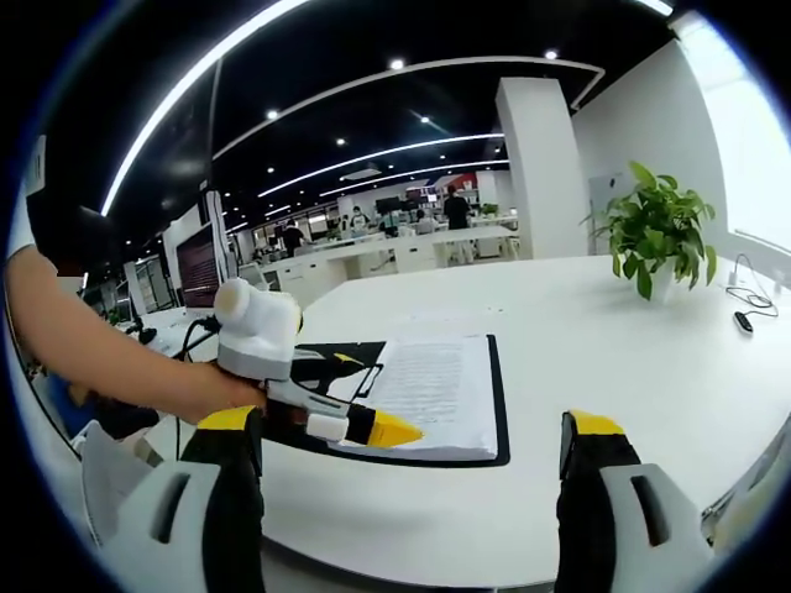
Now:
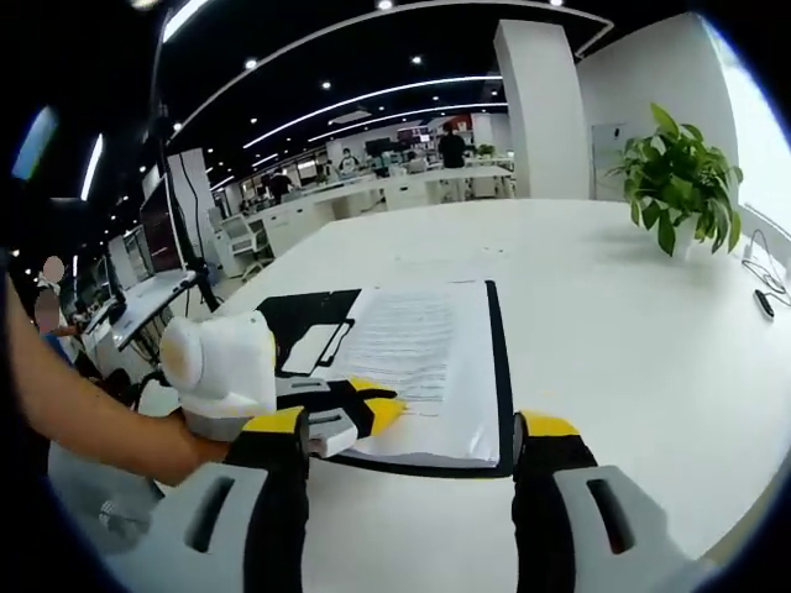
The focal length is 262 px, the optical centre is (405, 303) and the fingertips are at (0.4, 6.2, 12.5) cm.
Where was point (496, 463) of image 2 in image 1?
[495, 456]
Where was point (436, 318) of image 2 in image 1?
[448, 362]
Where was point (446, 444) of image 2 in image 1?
[459, 443]
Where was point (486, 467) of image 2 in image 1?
[487, 459]
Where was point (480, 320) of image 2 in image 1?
[482, 364]
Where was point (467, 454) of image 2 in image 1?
[476, 445]
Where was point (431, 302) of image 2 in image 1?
[444, 350]
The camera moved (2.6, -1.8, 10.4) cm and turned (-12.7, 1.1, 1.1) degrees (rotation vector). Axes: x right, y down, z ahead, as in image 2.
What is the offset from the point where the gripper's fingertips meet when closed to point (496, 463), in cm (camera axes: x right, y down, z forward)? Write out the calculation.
In image 1: (495, 456)
Lens distortion: noticeable, but triangulation still works here
Corrected for the turn = (495, 456) rotated by (12.7, -1.1, -1.1) degrees = (483, 384)
Shift in y = 384 - 463 = -79 px
Pixels from centre = 384 - 303 = 81 px
Depth = (focal length * move down - pixels from centre * move ahead) / shift = (262 * (-1.8) - 81 * 10.4) / (-79) = (-471.6 - 842.4) / (-79) = -1314 / (-79) = 16.6 cm
Right of the camera ≈ 7.0 cm
Down from the camera ≈ 12.4 cm
From the fingertips = (right, down, depth) - fingertips = (7.0, 12.4, 16.6) - (0.4, 6.2, 12.5) = (6.6, 6.2, 4.1) cm
Between the fingers? no
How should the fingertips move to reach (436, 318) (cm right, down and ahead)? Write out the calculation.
In image 1: (448, 362)
Lens distortion: too large to triangulate
Depth ≈ 34.4 cm
Right of the camera = (x - centre x) * depth / focal length = (436 - 405) * 34.4 / 262 = 4.1 cm
Down from the camera = (y - centre y) * depth / focal length = (318 - 303) * 34.4 / 262 = 2.0 cm
From the fingertips = (right, down, depth) - fingertips = (4.1, 2.0, 34.4) - (0.4, 6.2, 12.5) = (3.7, -4.2, 21.9) cm
Between the fingers? no
